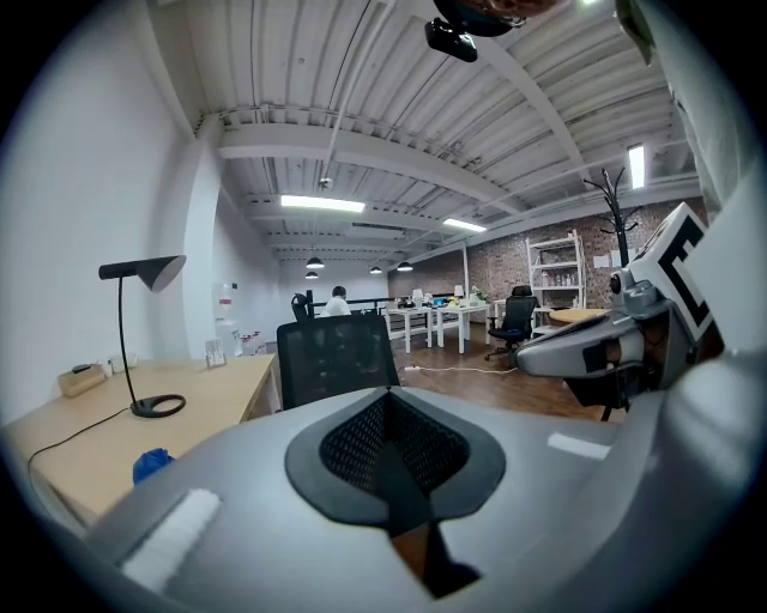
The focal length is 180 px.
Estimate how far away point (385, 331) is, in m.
0.848
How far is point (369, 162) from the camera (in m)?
1.849
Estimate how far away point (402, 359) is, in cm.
286.4
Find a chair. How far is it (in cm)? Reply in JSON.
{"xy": [337, 357], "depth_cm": 74.4}
